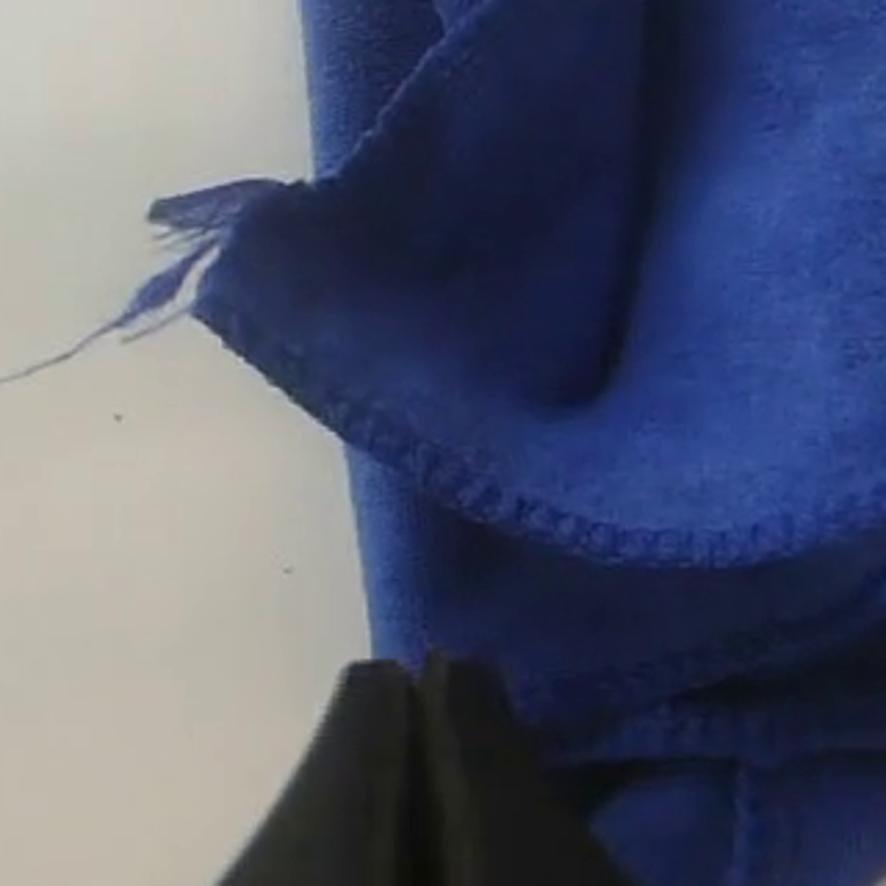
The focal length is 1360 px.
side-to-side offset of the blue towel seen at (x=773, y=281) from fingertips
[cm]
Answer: My estimate is 5.2 centimetres right.
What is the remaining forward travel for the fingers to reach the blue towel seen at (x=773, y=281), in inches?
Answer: Roughly 3.5 inches.
